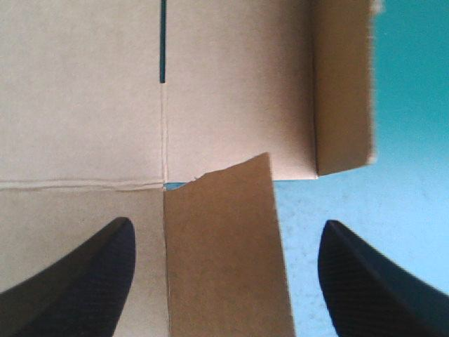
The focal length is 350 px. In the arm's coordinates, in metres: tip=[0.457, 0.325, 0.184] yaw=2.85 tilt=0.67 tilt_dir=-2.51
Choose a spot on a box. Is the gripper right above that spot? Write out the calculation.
Box: at (267, 76)
Spot straight below the gripper: (156, 226)
Error right in the picture: about 0.073 m
Error up in the picture: about 0.104 m
Picture right, in the arm's axes = (cos(yaw), sin(yaw)) = (cos(2.85), sin(2.85)) = (-0.958, 0.287)
Picture up, in the arm's axes = (-sin(yaw), cos(yaw)) = (-0.287, -0.958)
Move = error right * picture right + error up * picture up = 0.073 * (-0.958, 0.287) + 0.104 * (-0.287, -0.958) = (-0.100, -0.079) m
New position = tip + move = (0.457, 0.325) + (-0.100, -0.079) = (0.357, 0.246) m
Length of the move = sqrt((-0.100)^2 + (-0.079)^2) = 0.127 m
Lined up (within 0.02 m)? 0.127 >= 0.02, so no
